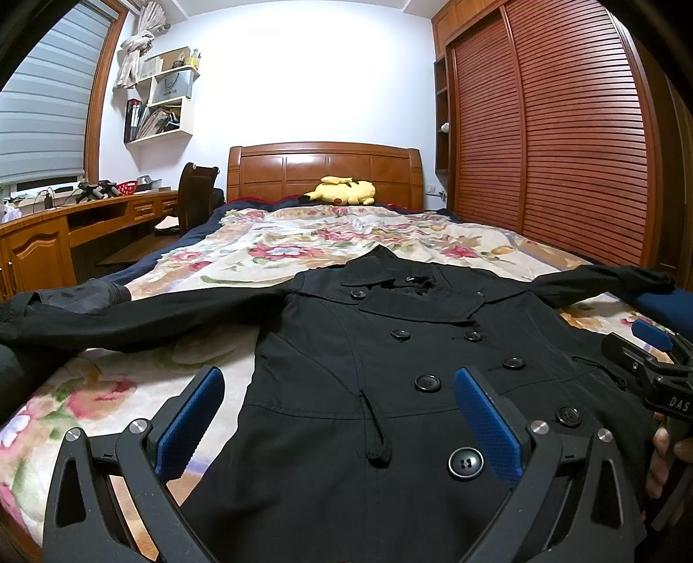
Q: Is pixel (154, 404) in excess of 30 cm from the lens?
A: no
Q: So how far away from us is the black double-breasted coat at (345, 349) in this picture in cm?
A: 26.3 cm
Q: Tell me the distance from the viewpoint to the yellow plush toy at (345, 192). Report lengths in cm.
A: 153.5 cm
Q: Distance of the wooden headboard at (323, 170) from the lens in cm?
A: 167.2 cm
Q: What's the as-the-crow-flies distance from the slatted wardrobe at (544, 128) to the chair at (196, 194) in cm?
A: 153.5 cm
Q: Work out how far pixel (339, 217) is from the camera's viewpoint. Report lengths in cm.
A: 127.4 cm
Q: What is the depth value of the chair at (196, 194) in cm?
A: 112.8 cm
